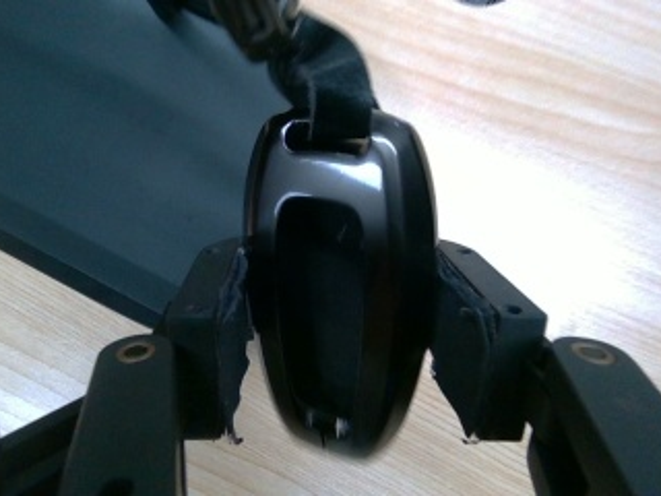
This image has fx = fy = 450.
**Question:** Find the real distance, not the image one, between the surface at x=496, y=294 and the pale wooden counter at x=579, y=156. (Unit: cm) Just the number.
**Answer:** 18.8

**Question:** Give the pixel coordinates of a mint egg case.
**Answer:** Not in the image

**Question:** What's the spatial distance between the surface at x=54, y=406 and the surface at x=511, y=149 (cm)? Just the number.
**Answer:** 26.3

